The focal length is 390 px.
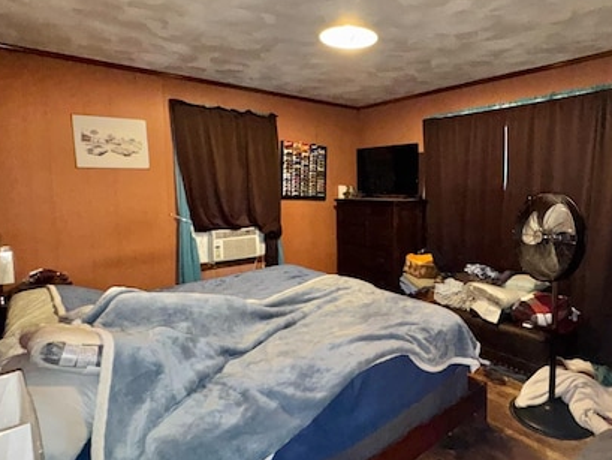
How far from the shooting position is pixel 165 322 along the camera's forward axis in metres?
1.83

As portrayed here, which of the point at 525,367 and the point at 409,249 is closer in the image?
the point at 525,367

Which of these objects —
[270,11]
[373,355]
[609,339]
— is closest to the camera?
[373,355]

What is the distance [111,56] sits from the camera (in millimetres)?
3026

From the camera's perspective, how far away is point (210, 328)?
1.88 meters

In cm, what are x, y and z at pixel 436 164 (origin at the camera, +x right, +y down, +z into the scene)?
(135, -67, 378)

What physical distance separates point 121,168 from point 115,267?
2.61ft

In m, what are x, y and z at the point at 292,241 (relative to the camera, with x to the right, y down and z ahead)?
(-0.10, 0.13, 4.43)

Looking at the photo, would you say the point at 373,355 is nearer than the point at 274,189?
Yes

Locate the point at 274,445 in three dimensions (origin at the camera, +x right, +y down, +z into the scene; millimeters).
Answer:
(-90, 727, 1360)

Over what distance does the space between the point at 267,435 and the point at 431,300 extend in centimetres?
249

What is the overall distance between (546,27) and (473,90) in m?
1.33

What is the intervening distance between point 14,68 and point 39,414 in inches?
106

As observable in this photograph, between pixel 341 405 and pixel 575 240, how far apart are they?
1.50 metres

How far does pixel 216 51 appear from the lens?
9.25 ft

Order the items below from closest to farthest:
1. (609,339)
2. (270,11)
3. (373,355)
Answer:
(373,355), (270,11), (609,339)

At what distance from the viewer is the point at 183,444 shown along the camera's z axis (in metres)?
1.27

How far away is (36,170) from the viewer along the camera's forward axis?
3066 mm

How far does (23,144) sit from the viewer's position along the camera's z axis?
3012 millimetres

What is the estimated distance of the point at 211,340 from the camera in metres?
1.76

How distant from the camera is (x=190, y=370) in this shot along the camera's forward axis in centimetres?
148

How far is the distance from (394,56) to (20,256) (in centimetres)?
302

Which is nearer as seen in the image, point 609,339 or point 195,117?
point 609,339
